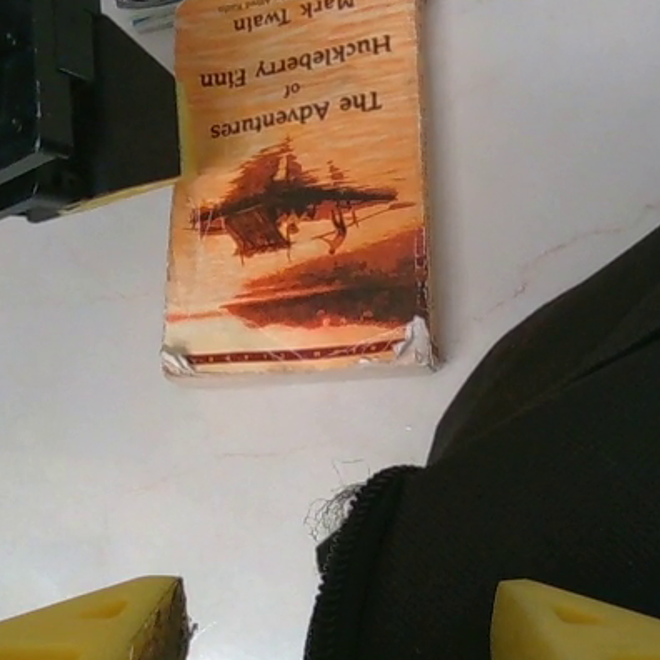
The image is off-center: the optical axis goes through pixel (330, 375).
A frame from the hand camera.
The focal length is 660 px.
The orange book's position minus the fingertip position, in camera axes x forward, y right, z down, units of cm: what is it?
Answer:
(15.7, -1.4, -7.2)
